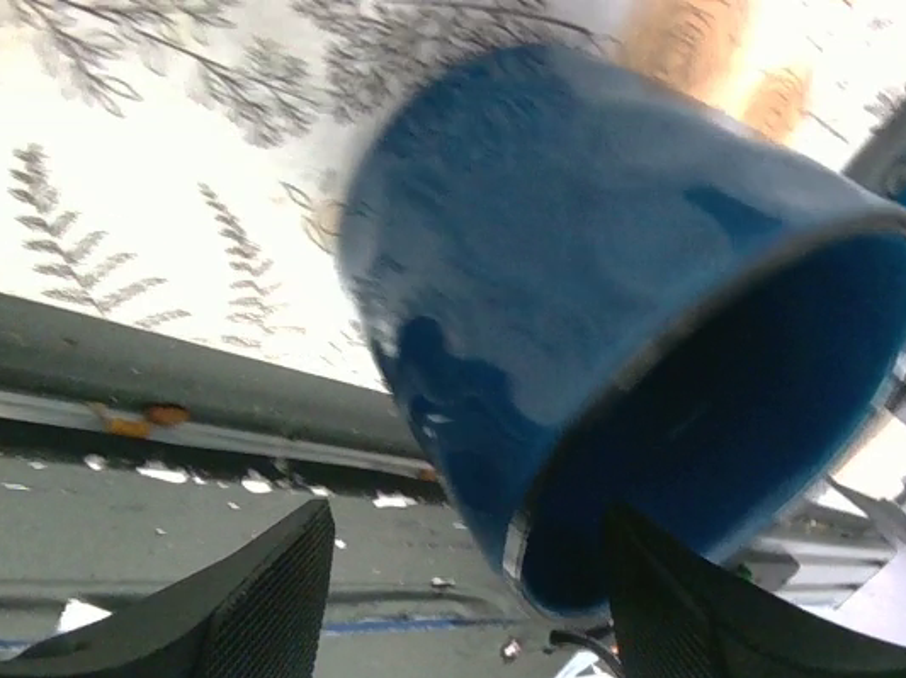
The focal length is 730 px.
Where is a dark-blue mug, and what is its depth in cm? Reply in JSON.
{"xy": [638, 289], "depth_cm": 9.4}
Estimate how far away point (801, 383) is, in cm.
15.3
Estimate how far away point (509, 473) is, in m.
0.10
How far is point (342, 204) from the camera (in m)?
0.15
